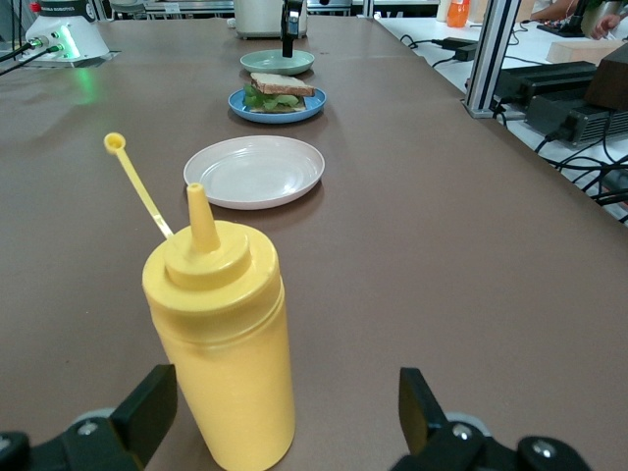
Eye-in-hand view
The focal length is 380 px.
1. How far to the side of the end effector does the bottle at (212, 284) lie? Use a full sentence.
In the left-right direction, the bottle at (212, 284) is displaced from the claw by 0.032 meters left.
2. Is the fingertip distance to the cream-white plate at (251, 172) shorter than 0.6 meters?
yes
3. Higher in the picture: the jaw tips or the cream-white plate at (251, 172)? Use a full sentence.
The cream-white plate at (251, 172) is higher in the picture.
